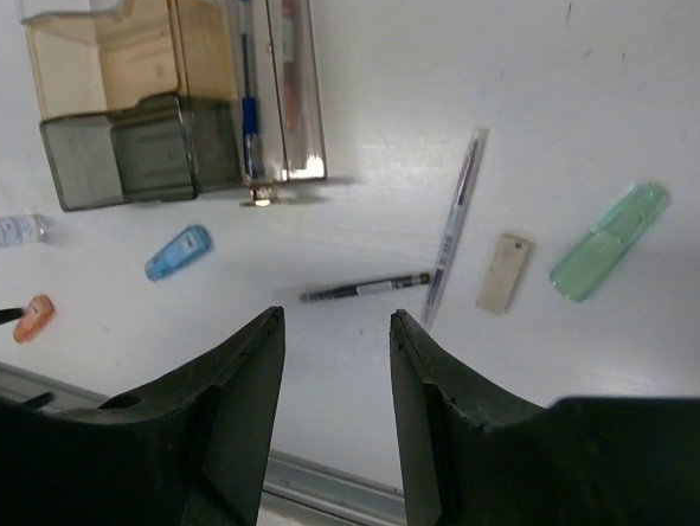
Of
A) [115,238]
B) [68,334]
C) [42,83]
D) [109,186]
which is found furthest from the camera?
[68,334]

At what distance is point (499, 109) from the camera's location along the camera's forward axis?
310 millimetres

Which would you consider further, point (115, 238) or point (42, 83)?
point (115, 238)

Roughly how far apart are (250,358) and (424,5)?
0.991ft

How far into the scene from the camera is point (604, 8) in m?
0.28

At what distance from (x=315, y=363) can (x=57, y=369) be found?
1.208ft

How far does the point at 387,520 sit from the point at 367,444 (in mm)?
74

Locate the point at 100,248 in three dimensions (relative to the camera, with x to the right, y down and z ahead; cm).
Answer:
(-26.8, -1.6, 49.7)

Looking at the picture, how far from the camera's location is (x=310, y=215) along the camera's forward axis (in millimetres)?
384

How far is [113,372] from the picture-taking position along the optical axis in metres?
0.53

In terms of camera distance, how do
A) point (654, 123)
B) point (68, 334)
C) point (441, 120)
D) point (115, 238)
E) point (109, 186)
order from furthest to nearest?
point (68, 334) > point (115, 238) > point (109, 186) > point (441, 120) > point (654, 123)

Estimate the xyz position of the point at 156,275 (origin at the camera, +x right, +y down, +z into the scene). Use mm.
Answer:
(-189, 12, 455)

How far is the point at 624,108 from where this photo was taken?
0.28m

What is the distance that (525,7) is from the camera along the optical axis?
0.29 meters

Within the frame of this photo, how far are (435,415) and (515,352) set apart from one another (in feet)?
0.94

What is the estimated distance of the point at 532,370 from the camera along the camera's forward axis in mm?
332

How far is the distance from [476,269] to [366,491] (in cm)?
22.6

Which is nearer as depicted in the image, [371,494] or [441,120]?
[441,120]

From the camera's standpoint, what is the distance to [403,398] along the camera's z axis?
106 mm

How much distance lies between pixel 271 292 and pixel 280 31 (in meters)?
0.22

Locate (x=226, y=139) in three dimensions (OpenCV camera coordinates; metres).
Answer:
(-0.102, -0.102, 0.382)

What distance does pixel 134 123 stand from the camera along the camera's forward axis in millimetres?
441

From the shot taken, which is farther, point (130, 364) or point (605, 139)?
point (130, 364)
